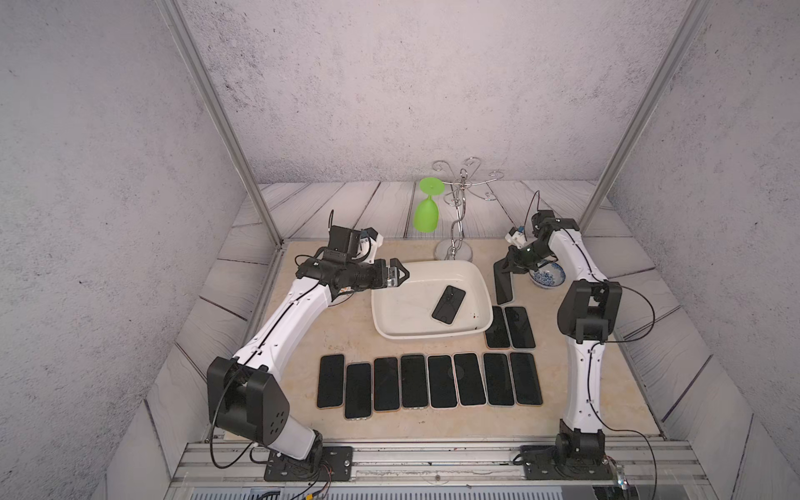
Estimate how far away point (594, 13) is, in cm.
73.5
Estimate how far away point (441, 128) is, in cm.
94.1
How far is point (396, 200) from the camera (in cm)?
113.7
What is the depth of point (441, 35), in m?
0.768
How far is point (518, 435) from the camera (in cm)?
79.3
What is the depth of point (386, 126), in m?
0.939
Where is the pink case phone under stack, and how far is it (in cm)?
(451, 296), 105.6 cm
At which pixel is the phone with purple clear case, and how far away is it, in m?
(331, 367), 0.901 m
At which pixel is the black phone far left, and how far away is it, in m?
(358, 381), 0.878 m
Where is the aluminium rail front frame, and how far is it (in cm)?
(647, 470), 74.8 cm
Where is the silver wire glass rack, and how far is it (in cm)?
(466, 179), 94.1 cm
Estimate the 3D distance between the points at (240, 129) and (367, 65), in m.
0.428
